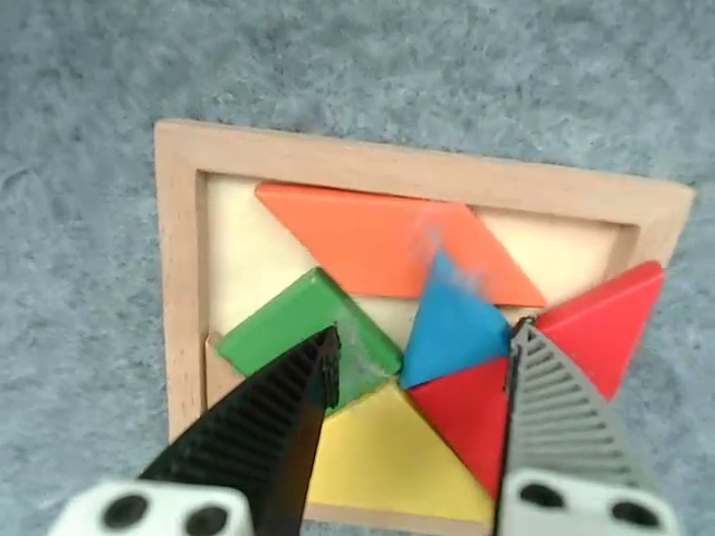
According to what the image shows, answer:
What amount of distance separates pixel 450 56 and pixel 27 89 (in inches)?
3.81

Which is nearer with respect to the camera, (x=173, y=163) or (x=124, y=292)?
(x=173, y=163)

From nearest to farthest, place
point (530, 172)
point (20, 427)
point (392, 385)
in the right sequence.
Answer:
point (530, 172) < point (392, 385) < point (20, 427)

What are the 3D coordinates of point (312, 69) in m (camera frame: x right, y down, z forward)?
(-0.010, -0.044, 0.112)

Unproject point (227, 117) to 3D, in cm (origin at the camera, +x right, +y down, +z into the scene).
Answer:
(-3.0, -3.5, 11.7)

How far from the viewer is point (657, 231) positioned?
11.5cm

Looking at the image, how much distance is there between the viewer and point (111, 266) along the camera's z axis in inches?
5.30

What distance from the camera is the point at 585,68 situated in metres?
0.11

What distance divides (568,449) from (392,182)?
0.06 m

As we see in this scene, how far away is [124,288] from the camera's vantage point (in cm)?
13.7

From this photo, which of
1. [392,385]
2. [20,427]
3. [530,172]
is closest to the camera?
[530,172]

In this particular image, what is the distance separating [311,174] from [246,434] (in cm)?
5.7

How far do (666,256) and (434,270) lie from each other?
5.4 centimetres

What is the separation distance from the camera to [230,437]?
0.297ft

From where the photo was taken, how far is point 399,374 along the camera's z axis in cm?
13.7

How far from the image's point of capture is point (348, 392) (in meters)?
0.14

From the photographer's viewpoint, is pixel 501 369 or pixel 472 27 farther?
pixel 501 369

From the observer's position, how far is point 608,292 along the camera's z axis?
0.12 metres

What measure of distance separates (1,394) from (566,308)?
0.541 ft

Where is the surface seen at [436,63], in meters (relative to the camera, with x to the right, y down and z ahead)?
(0.017, -0.045, 0.111)

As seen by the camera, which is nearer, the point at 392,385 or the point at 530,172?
the point at 530,172

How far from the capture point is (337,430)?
0.468 ft

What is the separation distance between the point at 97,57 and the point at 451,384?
115mm
